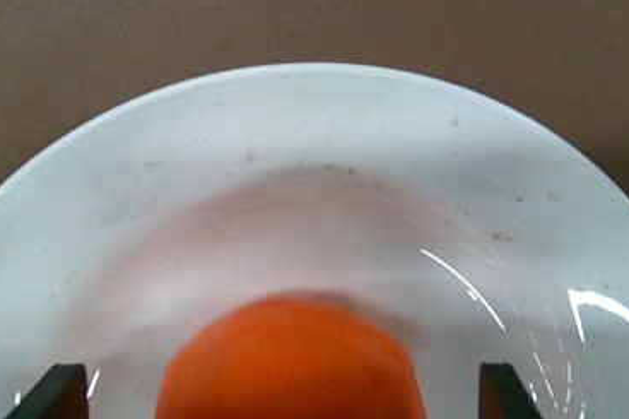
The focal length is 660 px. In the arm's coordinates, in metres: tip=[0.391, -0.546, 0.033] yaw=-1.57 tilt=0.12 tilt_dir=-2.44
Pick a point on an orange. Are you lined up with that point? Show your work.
Orange: at (289, 414)
Spot straight below the gripper: (285, 377)
Gap right in the image ≈ 0.001 m
Gap up in the image ≈ -0.004 m
Image right, in the arm's axes = (cos(yaw), sin(yaw)) = (cos(-1.57), sin(-1.57)) = (0.001, -1.000)
Image up, in the arm's axes = (-sin(yaw), cos(yaw)) = (1.000, 0.001)
Move = gap right × image right + gap up × image up = 0.001 × (0.001, -1.000) + (-0.004) × (1.000, 0.001) = (-0.004, -0.001) m
Target = tip + move = (0.391, -0.546) + (-0.004, -0.001) = (0.387, -0.547) m
Distance to move = √((-0.004)² + (-0.001)²) = 0.004 m
Lined up (within 0.02 m)? 0.004 < 0.02, so yes
